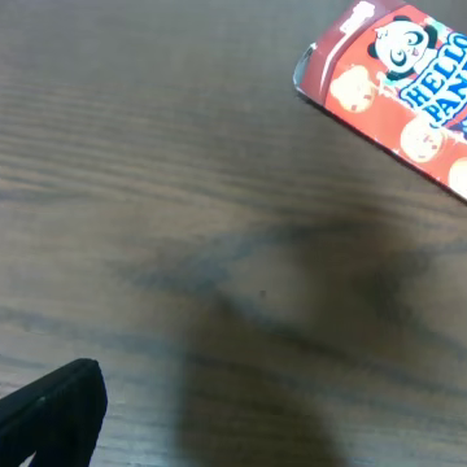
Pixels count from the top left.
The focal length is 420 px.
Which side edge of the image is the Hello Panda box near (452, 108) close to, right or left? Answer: right
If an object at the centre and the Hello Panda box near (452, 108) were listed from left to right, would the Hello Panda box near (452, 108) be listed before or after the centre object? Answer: after
